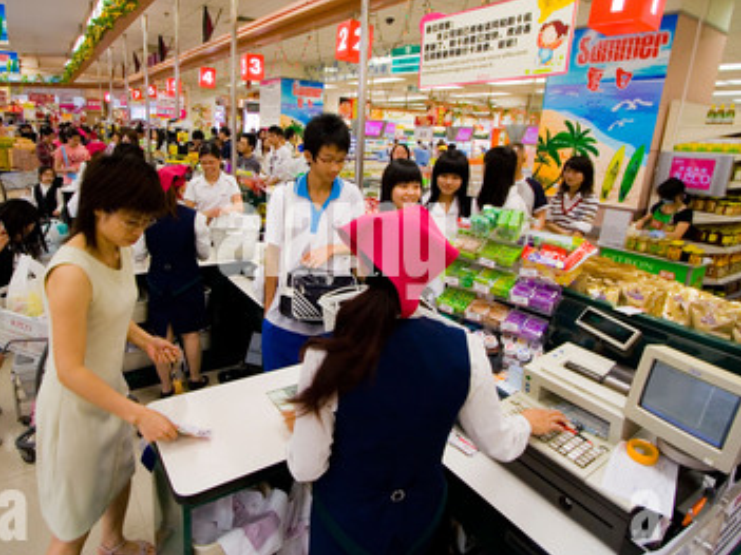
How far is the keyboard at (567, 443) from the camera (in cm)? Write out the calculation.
Endpoints: (499, 395), (608, 458)
Physical size ~ 40.5 cm
Size in the image = sqrt((608 - 499)**2 + (458 - 395)**2) = 126 px
Focal length ~ 450 px
Distance = focal length * physical size / size in the image = 450 * 40.5 / 126 = 144.6 cm
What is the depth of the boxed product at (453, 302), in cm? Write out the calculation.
Endpoints: (440, 295), (469, 305)
Physical size ~ 16.2 cm
Size in the image = sqrt((469 - 440)**2 + (305 - 295)**2) = 31 px
Distance = focal length * physical size / size in the image = 450 * 16.2 / 31 = 235.2 cm
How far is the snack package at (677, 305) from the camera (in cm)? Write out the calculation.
Endpoints: (682, 285), (675, 323)
Physical size ~ 15.3 cm
Size in the image = sqrt((682 - 675)**2 + (323 - 285)**2) = 39 px
Distance = focal length * physical size / size in the image = 450 * 15.3 / 39 = 176.5 cm
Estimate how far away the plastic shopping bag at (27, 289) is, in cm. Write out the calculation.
Endpoints: (26, 255), (24, 315)
Physical size ~ 32.7 cm
Size in the image = sqrt((26 - 24)**2 + (315 - 255)**2) = 60 px
Distance = focal length * physical size / size in the image = 450 * 32.7 / 60 = 245.3 cm
